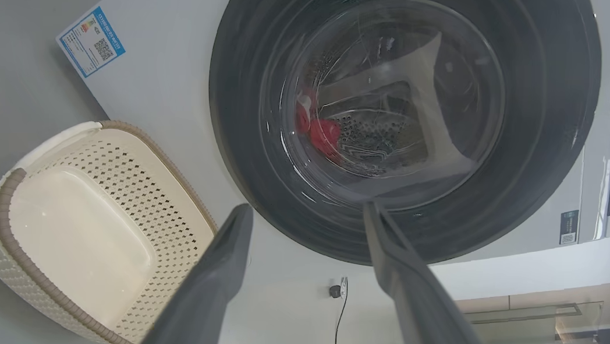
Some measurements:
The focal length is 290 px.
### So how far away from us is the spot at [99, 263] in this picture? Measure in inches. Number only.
16.5

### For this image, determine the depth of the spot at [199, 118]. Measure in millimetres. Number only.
406

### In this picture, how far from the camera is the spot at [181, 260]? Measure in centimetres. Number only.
42.9

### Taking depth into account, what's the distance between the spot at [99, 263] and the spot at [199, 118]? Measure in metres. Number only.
0.264

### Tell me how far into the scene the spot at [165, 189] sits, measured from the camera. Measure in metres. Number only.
0.424

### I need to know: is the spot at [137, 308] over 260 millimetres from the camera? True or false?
True.

